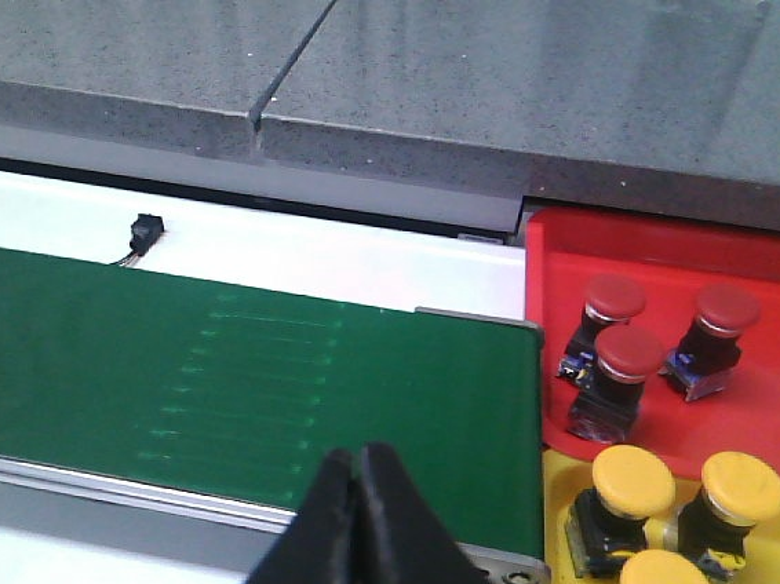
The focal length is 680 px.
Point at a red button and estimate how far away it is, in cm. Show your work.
Position in the image: (616, 296)
Edge pixels: (586, 296), (644, 296)
Size in the image = 644 - 586 = 58 px
Actual size ~ 3.4 cm
Distance = focal length * actual size / size in the image = 680 * 3.4 / 58 = 39.9 cm
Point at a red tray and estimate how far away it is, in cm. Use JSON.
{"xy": [573, 244], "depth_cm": 56.9}
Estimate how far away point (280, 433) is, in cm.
34.9
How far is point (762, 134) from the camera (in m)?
0.546
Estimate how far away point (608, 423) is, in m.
0.410
